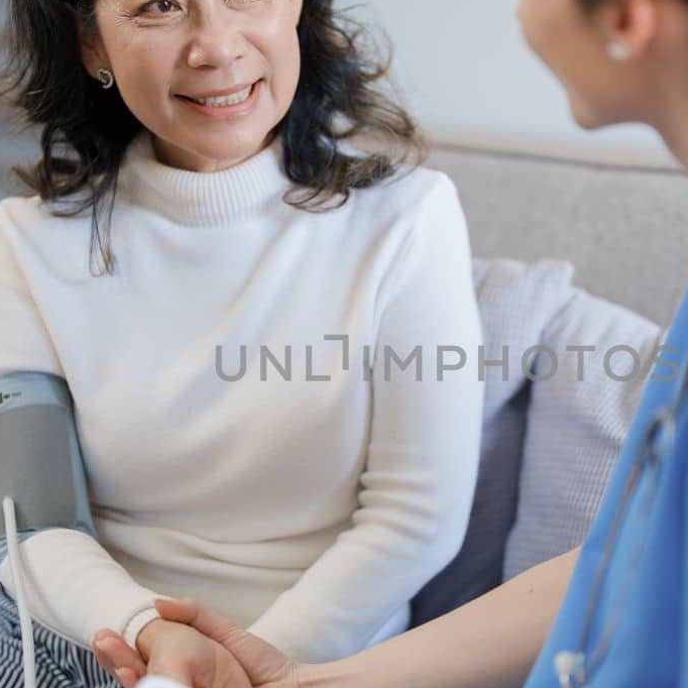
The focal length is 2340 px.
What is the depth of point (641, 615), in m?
1.156
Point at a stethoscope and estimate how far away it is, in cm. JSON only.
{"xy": [655, 459], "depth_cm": 115.4}
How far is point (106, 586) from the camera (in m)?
1.578
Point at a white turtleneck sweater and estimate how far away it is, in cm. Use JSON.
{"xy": [235, 438], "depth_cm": 164.6}
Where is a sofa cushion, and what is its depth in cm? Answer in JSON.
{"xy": [569, 449], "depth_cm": 174.9}
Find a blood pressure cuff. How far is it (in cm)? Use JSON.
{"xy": [4, 467], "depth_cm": 164.4}
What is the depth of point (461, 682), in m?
1.444
